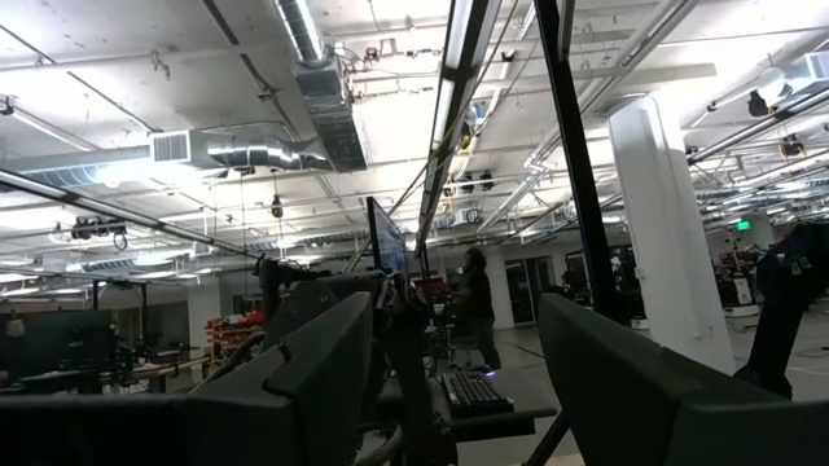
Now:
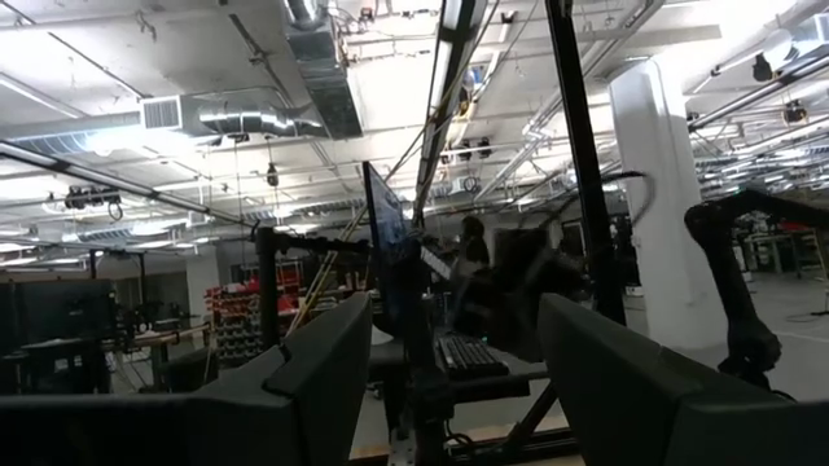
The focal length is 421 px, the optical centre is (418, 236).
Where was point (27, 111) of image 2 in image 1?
[41, 145]
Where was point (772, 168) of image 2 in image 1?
[773, 201]
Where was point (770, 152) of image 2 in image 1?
[770, 184]
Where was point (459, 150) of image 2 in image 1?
[461, 183]
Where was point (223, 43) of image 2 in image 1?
[233, 80]
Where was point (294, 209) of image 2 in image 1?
[298, 240]
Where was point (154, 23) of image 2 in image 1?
[168, 62]
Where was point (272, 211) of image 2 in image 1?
[276, 242]
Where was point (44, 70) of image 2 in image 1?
[61, 106]
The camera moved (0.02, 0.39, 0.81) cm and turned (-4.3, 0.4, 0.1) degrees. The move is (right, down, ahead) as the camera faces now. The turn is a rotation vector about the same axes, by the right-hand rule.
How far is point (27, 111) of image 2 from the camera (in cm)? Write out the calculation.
Same point in image 1: (41, 145)
Lens distortion: small
Without the rotation = (41, 145) rotated by (4.3, -0.4, -0.1) degrees = (28, 111)
Disparity in x = 28 - 27 = 1 px, too small to triangulate
Depth by eye ~ 354.0 cm
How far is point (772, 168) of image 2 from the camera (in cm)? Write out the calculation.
Same point in image 1: (773, 201)
Lens distortion: small
Without the rotation = (773, 201) rotated by (4.3, -0.4, -0.1) degrees = (771, 169)
Disparity in x = 771 - 772 = -1 px, too small to triangulate
Depth by eye ~ 545.1 cm
